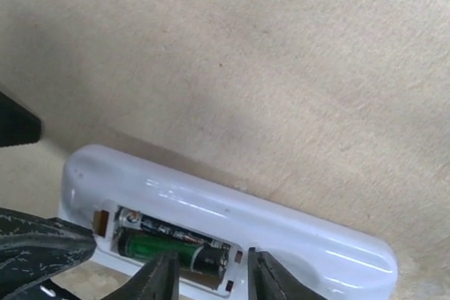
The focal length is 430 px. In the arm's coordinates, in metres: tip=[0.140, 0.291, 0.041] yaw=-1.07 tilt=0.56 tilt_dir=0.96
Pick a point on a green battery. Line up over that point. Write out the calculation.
Green battery: pixel (203, 258)
Going straight down, the gripper lands at: (221, 241)
Gap right in the picture ≈ -0.006 m
Gap up in the picture ≈ -0.007 m
Picture right, in the arm's axes = (cos(yaw), sin(yaw)) = (cos(-1.07), sin(-1.07)) = (0.480, -0.877)
Picture up, in the arm's axes = (-sin(yaw), cos(yaw)) = (0.877, 0.480)
Move = gap right × picture right + gap up × picture up = -0.006 × (0.480, -0.877) + (-0.007) × (0.877, 0.480) = (-0.009, 0.002) m
Target = tip + move = (0.140, 0.291) + (-0.009, 0.002) = (0.131, 0.293) m
Distance to move = √((-0.009)² + 0.002²) = 0.009 m
Lined up already (within 0.02 m)? 0.009 < 0.02, so yes
